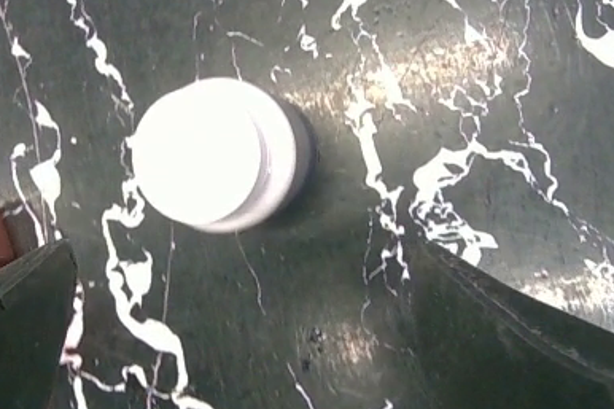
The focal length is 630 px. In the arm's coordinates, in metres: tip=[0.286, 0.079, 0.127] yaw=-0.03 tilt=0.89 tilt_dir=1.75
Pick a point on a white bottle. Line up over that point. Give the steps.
White bottle: pixel (221, 156)
Spot straight below the gripper: (310, 221)
Error right in the picture ≈ -0.012 m
Error up in the picture ≈ 0.025 m
Picture right, in the arm's axes = (cos(yaw), sin(yaw)) = (cos(-0.03), sin(-0.03)) = (1.000, -0.030)
Picture up, in the arm's axes = (-sin(yaw), cos(yaw)) = (0.030, 1.000)
Move = error right · picture right + error up · picture up = -0.012 · (1.000, -0.030) + 0.025 · (0.030, 1.000) = (-0.011, 0.025) m
Target = tip + move = (0.286, 0.079) + (-0.011, 0.025) = (0.275, 0.104) m
Length of the move = √((-0.011)² + 0.025²) = 0.027 m
Already lined up (within 0.02 m)? 0.027 ≥ 0.02, so no
